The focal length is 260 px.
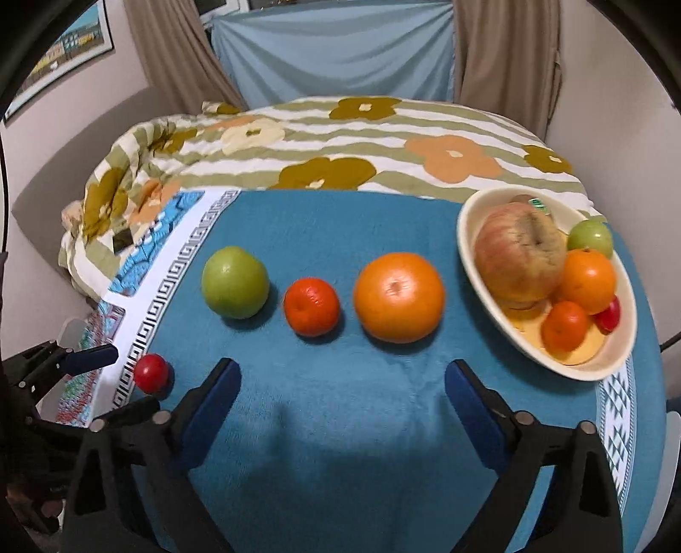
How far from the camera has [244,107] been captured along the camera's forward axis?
3.965 ft

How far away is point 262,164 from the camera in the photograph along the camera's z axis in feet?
2.28

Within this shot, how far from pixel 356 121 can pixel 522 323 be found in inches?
35.55

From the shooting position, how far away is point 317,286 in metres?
0.17

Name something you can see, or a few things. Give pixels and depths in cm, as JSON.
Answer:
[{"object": "big reddish apple", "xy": [517, 253], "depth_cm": 13.0}]

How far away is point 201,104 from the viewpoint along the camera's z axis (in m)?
1.15

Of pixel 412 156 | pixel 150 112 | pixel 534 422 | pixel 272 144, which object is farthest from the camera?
pixel 150 112

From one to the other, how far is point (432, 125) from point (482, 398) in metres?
0.93

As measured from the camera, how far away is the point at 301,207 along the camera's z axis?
0.877 feet

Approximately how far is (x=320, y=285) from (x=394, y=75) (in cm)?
144.1

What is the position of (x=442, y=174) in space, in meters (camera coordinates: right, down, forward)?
(0.255, -0.296, 0.583)

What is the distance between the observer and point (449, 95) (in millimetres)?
1023

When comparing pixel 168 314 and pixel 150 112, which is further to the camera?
pixel 150 112

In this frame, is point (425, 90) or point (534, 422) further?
point (425, 90)

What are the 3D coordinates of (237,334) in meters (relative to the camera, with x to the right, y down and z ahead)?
(-0.080, 0.034, 0.188)

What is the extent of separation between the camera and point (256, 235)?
9.77 inches

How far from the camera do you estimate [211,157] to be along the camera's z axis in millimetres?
782

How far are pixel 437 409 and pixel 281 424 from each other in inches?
3.91
